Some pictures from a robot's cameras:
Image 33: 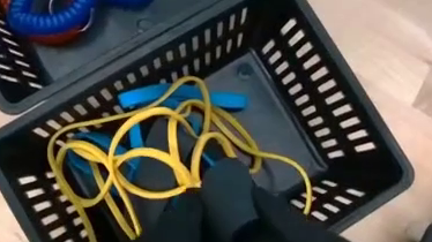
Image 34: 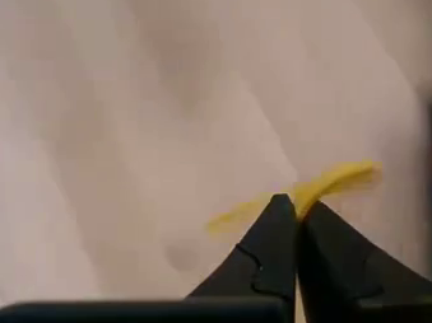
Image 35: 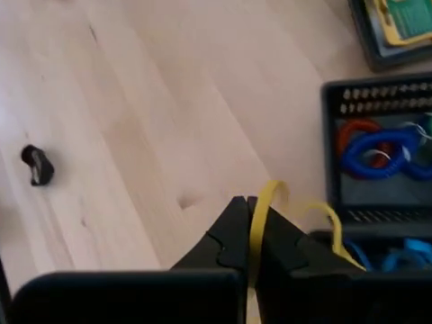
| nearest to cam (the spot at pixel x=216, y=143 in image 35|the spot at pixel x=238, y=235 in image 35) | The spot at pixel x=238, y=235 in image 35 |
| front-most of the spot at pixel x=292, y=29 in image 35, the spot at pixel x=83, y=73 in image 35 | The spot at pixel x=292, y=29 in image 35 |
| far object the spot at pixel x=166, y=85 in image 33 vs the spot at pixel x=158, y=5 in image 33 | The spot at pixel x=158, y=5 in image 33 |
